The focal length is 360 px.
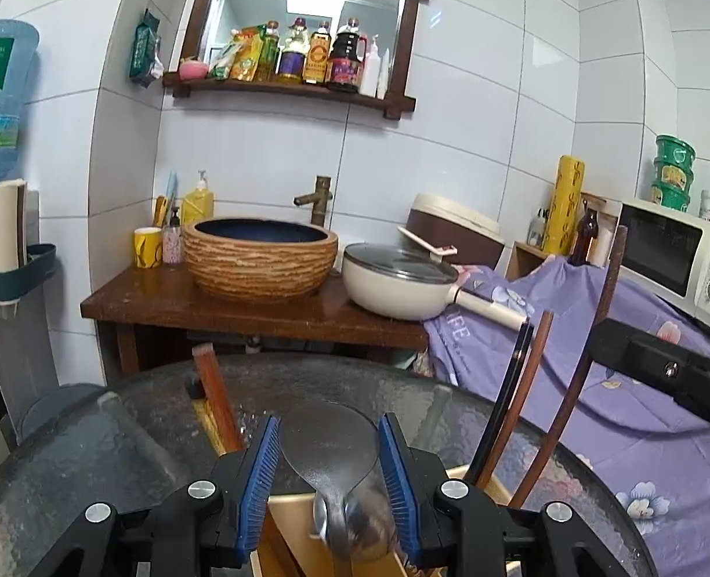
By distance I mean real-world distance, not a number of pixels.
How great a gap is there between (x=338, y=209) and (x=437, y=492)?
43.36 inches

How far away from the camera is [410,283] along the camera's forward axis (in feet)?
2.454

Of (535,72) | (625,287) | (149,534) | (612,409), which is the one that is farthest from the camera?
(535,72)

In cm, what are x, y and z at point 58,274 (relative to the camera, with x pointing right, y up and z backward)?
(-71.6, 6.0, -64.3)

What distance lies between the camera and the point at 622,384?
624 millimetres

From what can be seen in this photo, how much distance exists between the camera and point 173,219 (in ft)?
3.019

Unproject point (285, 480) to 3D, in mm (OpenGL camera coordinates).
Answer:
(-71, -200, -328)

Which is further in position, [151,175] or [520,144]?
[520,144]

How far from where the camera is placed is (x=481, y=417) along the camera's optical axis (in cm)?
50.2

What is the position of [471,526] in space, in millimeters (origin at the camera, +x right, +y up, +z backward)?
(26, -50, -61)

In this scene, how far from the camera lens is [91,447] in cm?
29.1

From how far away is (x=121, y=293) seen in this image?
71.1 cm

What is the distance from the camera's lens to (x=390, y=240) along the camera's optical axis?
1192 mm

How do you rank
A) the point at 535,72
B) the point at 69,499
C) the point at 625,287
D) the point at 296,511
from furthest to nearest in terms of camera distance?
the point at 535,72
the point at 625,287
the point at 69,499
the point at 296,511

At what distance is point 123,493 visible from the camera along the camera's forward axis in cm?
25.2

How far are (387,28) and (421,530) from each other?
1.293 meters

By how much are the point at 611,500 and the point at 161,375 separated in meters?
0.686

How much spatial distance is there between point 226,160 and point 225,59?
0.331 m

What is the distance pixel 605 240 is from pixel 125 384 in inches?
49.43

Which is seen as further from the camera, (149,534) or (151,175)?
(151,175)

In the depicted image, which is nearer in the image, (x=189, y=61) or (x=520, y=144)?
(x=189, y=61)

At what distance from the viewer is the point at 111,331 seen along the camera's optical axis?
764 millimetres

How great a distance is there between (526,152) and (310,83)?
2.650ft
